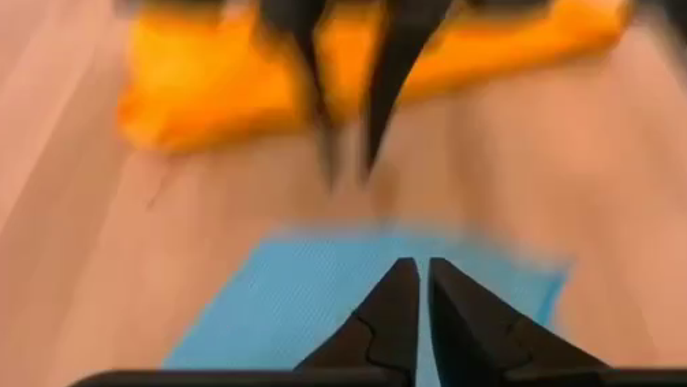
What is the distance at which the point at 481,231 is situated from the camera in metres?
0.222

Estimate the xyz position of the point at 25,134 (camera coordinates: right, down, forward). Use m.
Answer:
(-0.179, -0.033, 0.265)

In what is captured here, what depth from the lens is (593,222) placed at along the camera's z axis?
22.4cm

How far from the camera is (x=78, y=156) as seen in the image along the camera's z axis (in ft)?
0.838

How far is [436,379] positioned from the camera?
7.15 inches

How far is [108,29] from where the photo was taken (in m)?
0.320

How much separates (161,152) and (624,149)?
0.271m

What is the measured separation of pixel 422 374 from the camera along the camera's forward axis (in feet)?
0.601

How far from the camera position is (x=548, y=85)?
0.284 m

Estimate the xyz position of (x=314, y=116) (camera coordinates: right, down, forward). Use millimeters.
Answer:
(-16, -45, 266)

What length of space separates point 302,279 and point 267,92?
0.116 metres

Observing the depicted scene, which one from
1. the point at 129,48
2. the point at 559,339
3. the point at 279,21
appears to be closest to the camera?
the point at 559,339

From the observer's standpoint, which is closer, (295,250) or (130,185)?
(295,250)

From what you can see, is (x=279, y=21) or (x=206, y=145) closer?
(x=279, y=21)

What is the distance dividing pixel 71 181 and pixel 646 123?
1.110 feet

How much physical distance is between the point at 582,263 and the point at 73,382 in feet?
0.770

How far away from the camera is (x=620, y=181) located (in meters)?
0.239

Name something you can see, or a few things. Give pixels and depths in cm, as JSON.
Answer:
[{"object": "towel", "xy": [327, 311], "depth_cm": 20.1}]
